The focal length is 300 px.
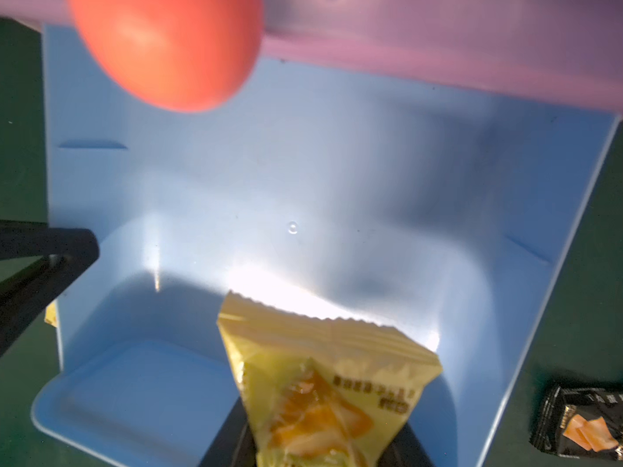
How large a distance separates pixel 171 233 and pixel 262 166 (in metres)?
0.073

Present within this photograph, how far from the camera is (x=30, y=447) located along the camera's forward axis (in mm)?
303

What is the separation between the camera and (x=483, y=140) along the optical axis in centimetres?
15.7

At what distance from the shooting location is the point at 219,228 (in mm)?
183

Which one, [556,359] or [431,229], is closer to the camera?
[431,229]

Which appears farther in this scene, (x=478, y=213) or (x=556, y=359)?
(x=556, y=359)

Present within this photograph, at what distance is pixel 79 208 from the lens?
15.1 cm

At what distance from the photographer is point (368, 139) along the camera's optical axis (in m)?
0.163

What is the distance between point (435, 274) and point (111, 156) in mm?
196

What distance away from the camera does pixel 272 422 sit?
6.4 cm

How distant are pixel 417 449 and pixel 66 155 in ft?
0.590

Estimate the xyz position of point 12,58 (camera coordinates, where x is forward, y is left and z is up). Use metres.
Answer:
(0.239, 0.250, 0.136)

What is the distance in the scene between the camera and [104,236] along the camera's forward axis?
0.551ft

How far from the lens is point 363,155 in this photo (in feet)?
0.542

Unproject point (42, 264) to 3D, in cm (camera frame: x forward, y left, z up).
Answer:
(12.5, 11.8, -1.3)

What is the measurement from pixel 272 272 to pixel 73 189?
11.3 centimetres

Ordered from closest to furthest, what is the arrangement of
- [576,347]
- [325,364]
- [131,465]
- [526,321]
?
1. [325,364]
2. [526,321]
3. [131,465]
4. [576,347]

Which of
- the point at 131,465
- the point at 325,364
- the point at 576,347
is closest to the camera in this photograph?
the point at 325,364

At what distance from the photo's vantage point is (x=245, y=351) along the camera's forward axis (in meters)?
0.065

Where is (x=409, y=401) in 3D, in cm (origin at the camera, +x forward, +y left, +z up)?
(6.4, -2.1, -3.4)

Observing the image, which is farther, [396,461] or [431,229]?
[431,229]

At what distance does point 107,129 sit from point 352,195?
138 millimetres

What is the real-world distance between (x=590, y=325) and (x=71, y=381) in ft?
1.145
